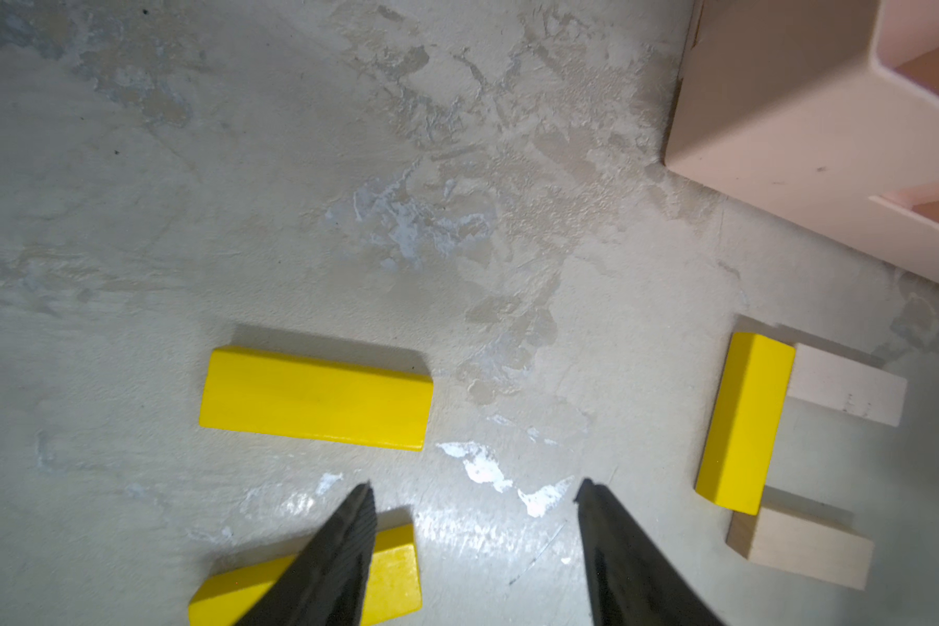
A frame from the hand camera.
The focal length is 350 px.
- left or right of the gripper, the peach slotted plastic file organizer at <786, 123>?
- Right for the peach slotted plastic file organizer at <786, 123>.
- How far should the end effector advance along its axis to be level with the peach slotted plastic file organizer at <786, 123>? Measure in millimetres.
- 89 millimetres along the approach axis.
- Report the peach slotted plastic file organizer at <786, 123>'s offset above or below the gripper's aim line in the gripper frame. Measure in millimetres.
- For the arm to point straight at the peach slotted plastic file organizer at <786, 123>, its up/down shift in gripper coordinates is 86 millimetres up.
